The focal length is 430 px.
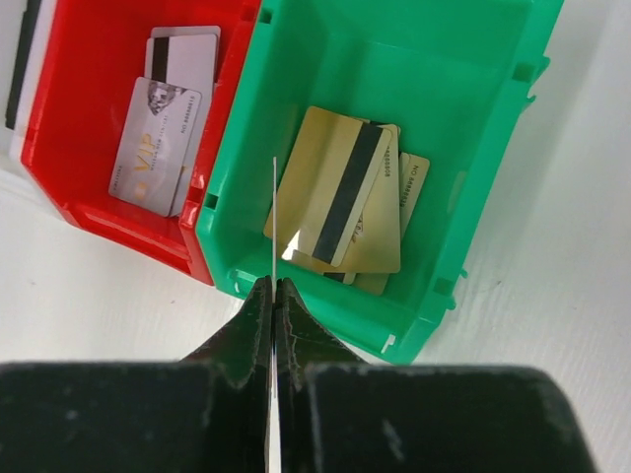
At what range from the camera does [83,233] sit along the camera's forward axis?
31.8 centimetres

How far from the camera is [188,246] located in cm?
22.0

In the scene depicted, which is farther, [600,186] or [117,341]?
[117,341]

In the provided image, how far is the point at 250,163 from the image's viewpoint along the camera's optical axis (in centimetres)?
21.5

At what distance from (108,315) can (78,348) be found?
42 mm

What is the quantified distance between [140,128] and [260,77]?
12.7 centimetres

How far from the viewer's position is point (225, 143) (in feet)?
0.657

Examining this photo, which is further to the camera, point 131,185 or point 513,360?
point 131,185

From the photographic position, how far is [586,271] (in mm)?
240

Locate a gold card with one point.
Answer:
(273, 218)

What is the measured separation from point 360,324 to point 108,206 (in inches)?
7.03

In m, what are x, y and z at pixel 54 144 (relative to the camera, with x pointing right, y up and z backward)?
(-0.155, 0.055, -0.239)

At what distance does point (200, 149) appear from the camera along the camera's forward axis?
8.05 inches

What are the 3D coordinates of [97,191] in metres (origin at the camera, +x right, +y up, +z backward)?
(-0.150, 0.031, -0.280)

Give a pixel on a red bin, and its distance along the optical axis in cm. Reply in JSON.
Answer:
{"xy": [75, 118], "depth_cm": 24.7}

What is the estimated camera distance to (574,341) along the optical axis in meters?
0.243

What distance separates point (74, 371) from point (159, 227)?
0.242m

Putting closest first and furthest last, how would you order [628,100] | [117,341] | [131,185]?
[628,100] → [131,185] → [117,341]

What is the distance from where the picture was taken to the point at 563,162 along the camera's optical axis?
0.240m
